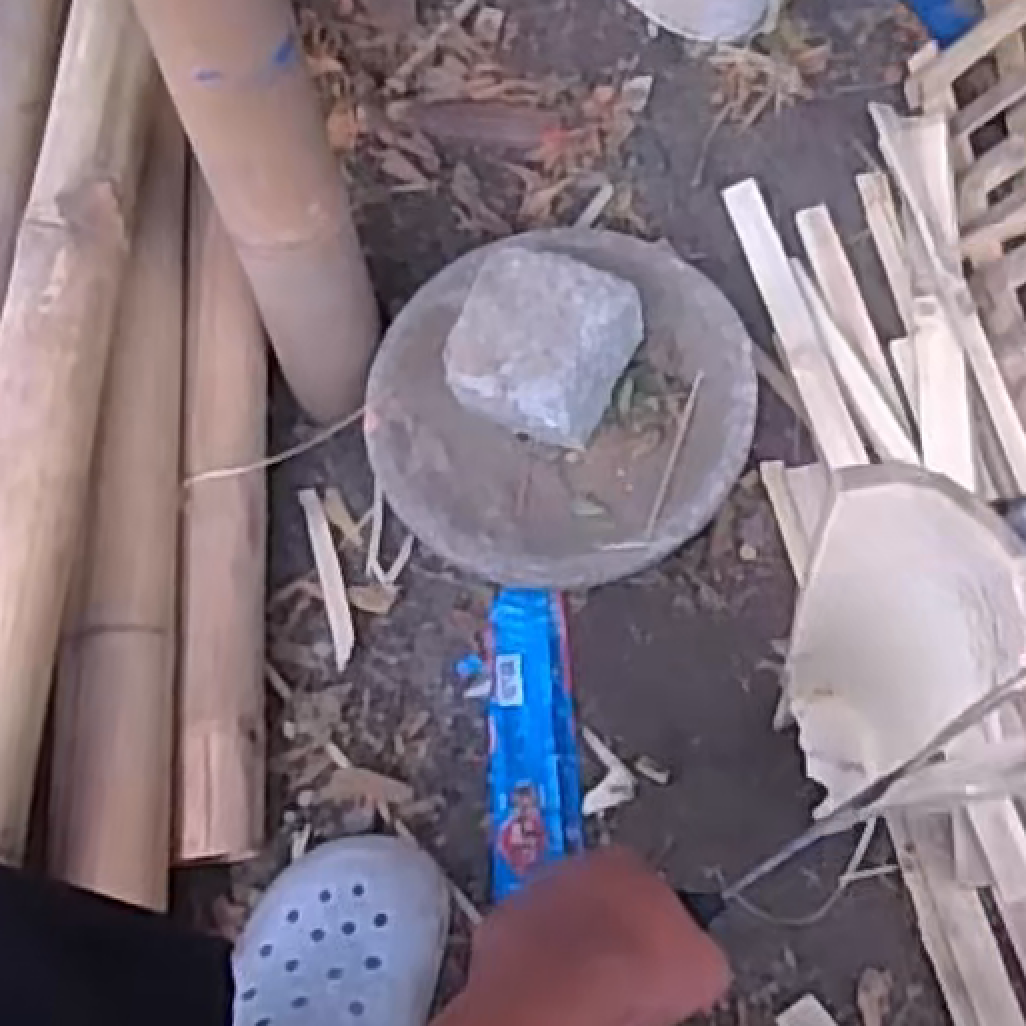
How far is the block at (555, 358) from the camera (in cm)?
87.7
